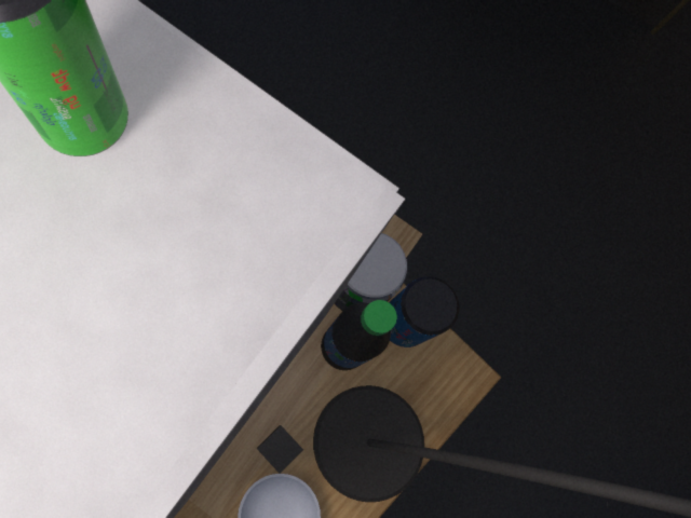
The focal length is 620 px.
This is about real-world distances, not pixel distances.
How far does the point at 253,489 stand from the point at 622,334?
4.396 ft

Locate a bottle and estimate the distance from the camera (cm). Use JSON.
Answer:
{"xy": [358, 335], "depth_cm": 60.9}

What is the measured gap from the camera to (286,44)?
1820mm

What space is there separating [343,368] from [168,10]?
144.5cm

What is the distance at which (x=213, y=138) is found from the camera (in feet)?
1.22

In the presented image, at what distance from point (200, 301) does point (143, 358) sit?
4.4 centimetres

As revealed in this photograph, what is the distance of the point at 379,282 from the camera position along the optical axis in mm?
699

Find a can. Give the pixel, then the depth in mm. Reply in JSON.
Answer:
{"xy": [423, 311], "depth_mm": 688}

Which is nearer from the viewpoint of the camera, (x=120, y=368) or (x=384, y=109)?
(x=120, y=368)

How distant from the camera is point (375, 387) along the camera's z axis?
765 millimetres

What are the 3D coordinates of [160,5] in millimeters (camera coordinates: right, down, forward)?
(-542, -741, 1795)

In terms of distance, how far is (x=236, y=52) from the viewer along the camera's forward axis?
1.79 metres

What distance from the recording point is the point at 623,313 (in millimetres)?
1753

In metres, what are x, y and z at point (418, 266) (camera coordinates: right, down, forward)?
(0.197, 0.019, 1.703)

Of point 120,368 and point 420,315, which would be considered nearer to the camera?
point 120,368

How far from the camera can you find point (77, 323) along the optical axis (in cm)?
33.3

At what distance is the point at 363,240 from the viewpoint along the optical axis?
0.37 metres

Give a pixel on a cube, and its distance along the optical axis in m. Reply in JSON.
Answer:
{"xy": [280, 449], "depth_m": 0.708}

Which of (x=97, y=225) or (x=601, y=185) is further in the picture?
(x=601, y=185)

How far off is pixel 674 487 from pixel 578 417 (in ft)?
0.96
